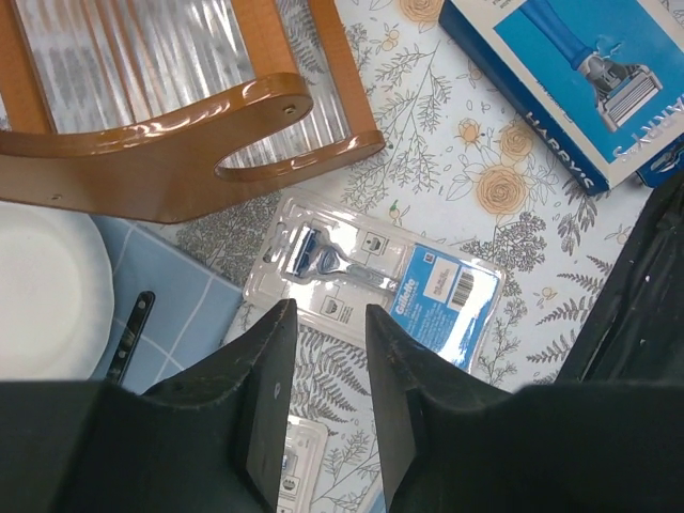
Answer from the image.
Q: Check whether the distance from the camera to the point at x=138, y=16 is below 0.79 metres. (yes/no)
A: yes
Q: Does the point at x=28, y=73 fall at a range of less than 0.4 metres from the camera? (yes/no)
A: yes
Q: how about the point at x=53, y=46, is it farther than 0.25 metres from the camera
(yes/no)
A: yes
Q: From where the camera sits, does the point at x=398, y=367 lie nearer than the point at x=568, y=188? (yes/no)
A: yes
